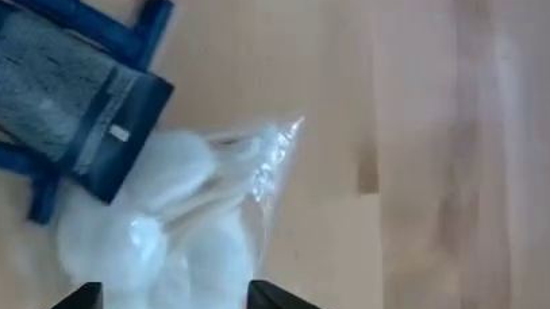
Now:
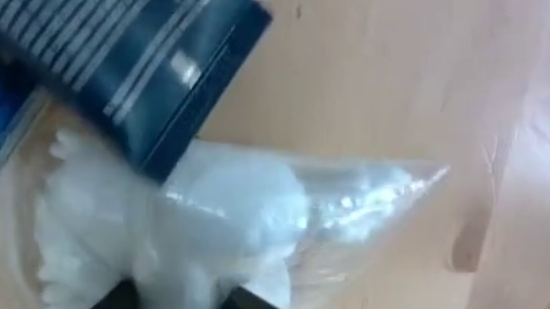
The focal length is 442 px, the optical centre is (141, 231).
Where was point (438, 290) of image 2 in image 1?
[357, 211]
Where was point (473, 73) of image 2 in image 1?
[332, 59]
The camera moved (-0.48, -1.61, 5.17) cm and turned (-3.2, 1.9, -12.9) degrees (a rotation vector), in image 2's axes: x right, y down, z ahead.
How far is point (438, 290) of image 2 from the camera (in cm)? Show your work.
In image 1: (357, 211)
Lens distortion: small
With the camera's turn undone = (357, 211) rotated by (3.2, -1.9, 12.9) degrees = (341, 233)
Disparity in x = 341 − 438 = -97 px
Pixels from centre = 341 − 141 = 200 px
Depth = (focal length × move right − pixels from centre × move ahead) / disparity = (442 × (-0.48) − 200 × 5.17) / (-97) = (-212.16 − 1034) / (-97) = -1246.16 / (-97) = 12.8 cm
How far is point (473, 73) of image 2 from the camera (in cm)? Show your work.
In image 1: (332, 59)
Lens distortion: small
With the camera's turn undone = (332, 59) rotated by (3.2, -1.9, 12.9) degrees = (355, 79)
Disparity in x = 355 − 473 = -118 px
Pixels from centre = 355 − 141 = 214 px
Depth = (focal length × move right − pixels from centre × move ahead) / disparity = (442 × (-0.48) − 214 × 5.17) / (-118) = (-212.16 − 1106.38) / (-118) = -1318.54 / (-118) = 11.2 cm
